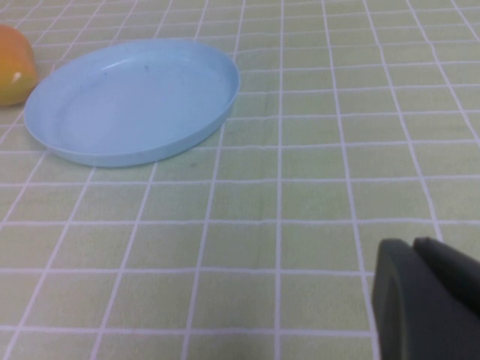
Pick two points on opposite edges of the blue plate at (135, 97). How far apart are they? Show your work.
Real size ≈ 19.1 cm
Opposite edges: (26, 126), (239, 81)
Size in the image = sqrt((239 - 26)^2 + (126 - 81)^2) = 218 px
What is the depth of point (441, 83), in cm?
42.0
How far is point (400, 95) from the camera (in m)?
0.41
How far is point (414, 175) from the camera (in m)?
0.33
